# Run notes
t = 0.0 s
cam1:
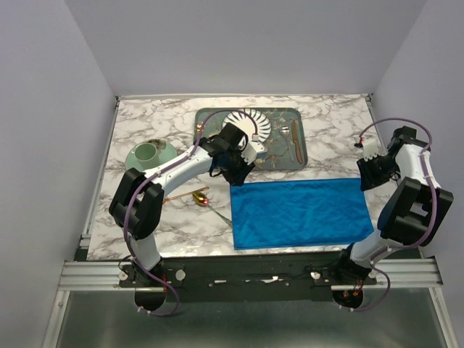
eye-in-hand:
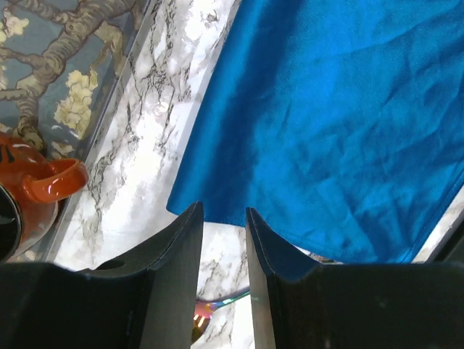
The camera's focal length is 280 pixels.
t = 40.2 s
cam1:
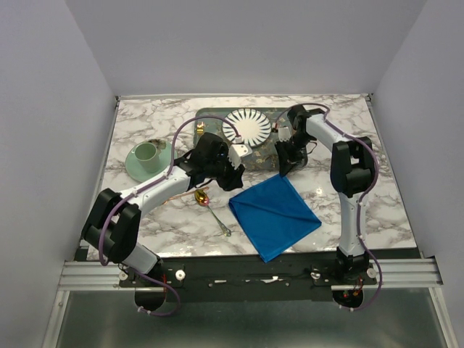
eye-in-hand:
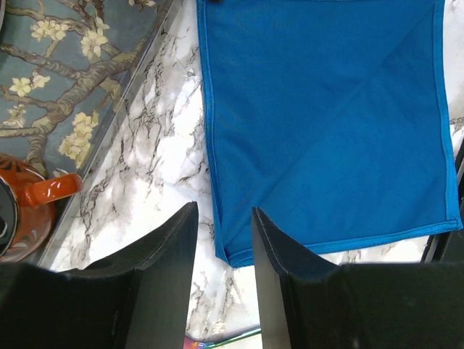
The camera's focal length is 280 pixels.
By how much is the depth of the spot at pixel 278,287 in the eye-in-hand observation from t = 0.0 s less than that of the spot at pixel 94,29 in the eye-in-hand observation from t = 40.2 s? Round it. 0.19 m.
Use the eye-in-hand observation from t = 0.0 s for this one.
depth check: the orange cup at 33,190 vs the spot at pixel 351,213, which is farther The spot at pixel 351,213.
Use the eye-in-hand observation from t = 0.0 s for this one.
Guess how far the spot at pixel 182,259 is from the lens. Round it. Roughly 0.09 m.
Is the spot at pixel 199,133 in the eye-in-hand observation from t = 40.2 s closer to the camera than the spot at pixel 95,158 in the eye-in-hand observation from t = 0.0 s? Nope.
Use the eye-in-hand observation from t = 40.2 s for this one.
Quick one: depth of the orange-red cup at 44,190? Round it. Roughly 0.17 m.
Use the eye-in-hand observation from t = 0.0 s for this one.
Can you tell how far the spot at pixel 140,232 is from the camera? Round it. Roughly 0.23 m.
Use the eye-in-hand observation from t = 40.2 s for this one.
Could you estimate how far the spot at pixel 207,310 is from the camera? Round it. Roughly 0.25 m.
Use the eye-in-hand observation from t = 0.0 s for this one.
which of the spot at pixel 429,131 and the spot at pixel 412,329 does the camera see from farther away The spot at pixel 429,131.
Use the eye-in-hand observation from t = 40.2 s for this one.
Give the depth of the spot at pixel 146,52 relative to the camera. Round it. Roughly 0.24 m.
